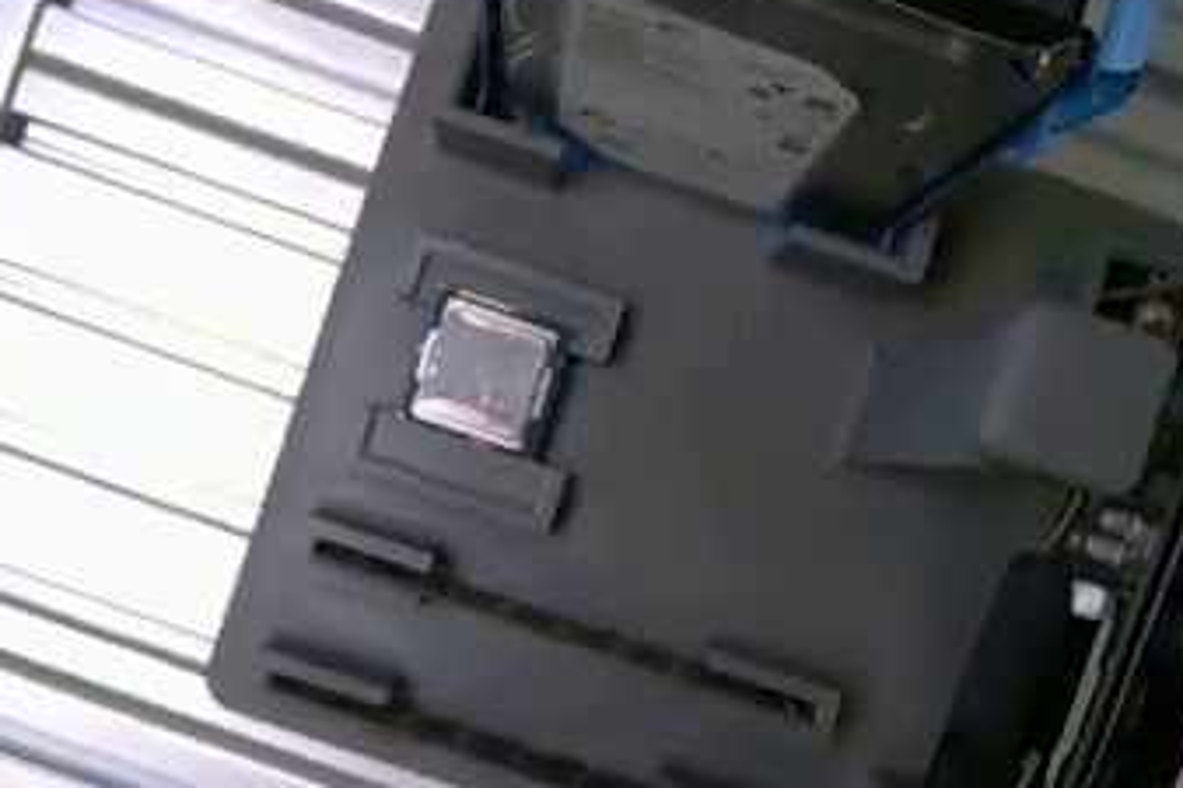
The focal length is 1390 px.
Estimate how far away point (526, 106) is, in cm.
33.5
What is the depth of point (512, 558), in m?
0.368
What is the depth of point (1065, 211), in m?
0.374
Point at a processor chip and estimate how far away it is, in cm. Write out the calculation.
Location: (488, 365)
Opposite edges: (423, 351), (551, 396)
Size in pixels = √((551 - 423)² + (396 - 351)²) = 136 px
Physical size ≈ 3.5 cm
Depth = focal length × physical size / size in pixels = 1390 × 3.5 / 136 = 35.8 cm
